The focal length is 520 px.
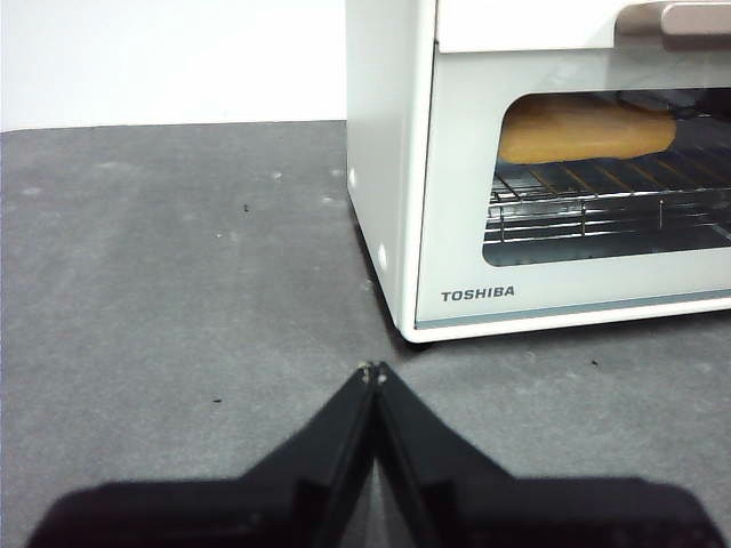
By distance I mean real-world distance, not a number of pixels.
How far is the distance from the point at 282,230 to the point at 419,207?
228 millimetres

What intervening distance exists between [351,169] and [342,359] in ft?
0.563

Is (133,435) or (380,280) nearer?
(133,435)

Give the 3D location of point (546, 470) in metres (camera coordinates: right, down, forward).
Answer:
(0.082, 0.094, 0.249)

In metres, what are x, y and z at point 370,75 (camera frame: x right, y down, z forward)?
(-0.002, -0.114, 0.298)

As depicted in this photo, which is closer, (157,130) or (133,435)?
(133,435)

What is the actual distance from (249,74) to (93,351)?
47.1 cm

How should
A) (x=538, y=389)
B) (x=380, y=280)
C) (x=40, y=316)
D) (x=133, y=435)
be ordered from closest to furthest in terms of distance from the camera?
1. (x=133, y=435)
2. (x=538, y=389)
3. (x=380, y=280)
4. (x=40, y=316)

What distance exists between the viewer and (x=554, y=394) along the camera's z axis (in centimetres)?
29.0

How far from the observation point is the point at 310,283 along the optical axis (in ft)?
1.246

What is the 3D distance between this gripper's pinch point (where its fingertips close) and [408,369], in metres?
0.186

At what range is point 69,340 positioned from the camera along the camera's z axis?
1.064 feet

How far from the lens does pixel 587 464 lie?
252 millimetres

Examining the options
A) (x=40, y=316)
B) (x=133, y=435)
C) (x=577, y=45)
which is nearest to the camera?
(x=577, y=45)

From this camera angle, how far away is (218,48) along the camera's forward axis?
2.142 feet

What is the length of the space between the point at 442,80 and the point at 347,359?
0.561 feet

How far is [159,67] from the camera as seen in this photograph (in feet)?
2.151

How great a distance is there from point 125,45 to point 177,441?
1.840ft

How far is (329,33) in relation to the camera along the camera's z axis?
66.2cm

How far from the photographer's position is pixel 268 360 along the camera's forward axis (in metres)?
0.311

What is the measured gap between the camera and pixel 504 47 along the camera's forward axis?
0.205 m

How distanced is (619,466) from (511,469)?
0.053m

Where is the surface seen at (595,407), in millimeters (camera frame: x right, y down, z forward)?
(120, 72, 282)

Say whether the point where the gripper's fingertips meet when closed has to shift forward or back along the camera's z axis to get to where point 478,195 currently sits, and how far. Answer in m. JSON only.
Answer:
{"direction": "forward", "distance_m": 0.121}

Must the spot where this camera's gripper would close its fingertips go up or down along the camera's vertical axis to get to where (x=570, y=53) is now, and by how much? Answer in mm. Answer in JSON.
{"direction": "up", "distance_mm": 120}

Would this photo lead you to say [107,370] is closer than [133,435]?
No

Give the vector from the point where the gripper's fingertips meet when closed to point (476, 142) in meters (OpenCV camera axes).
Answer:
(0.044, -0.088, 0.106)
